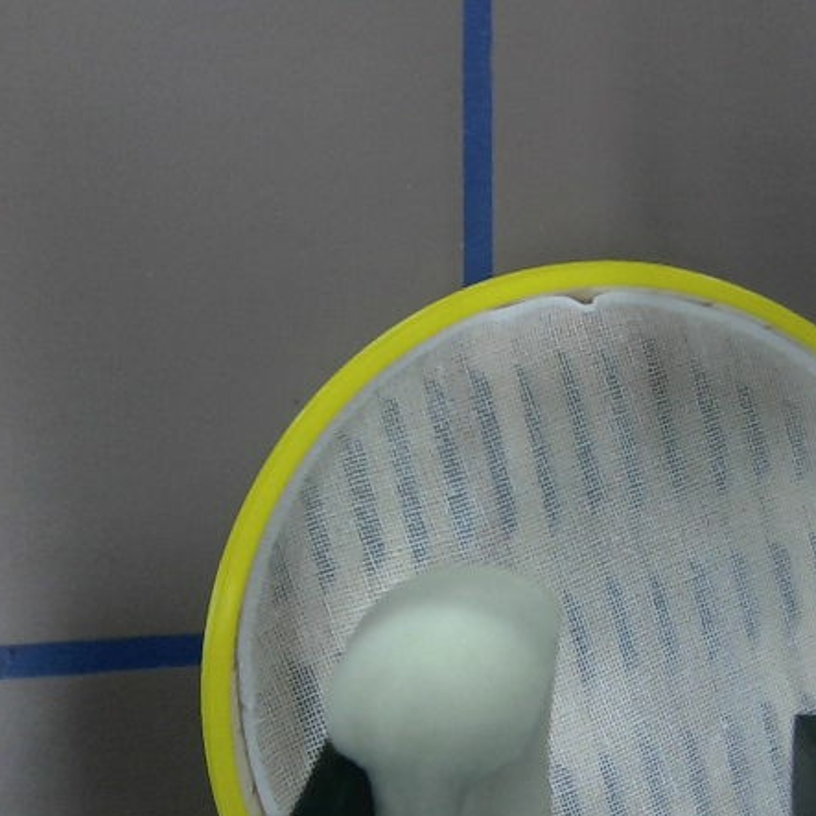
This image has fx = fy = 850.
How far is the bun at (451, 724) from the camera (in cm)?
17.7
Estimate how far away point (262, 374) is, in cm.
26.7
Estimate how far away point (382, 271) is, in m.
0.274
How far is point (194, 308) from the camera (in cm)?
26.3
